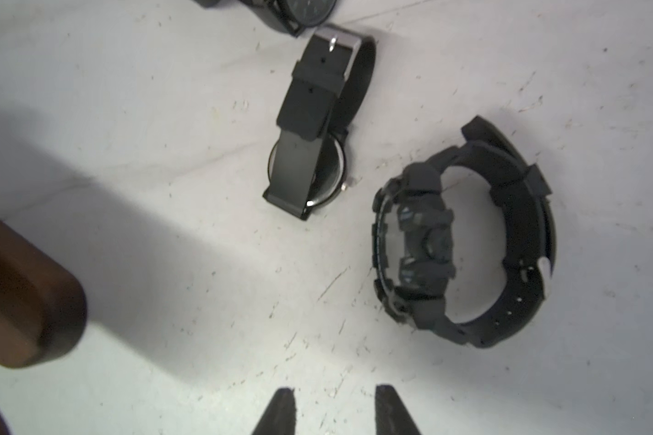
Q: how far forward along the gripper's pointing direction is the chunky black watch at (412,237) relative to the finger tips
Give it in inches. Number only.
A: 1.0
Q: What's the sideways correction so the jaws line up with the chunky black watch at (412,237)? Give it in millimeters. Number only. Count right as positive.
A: 25
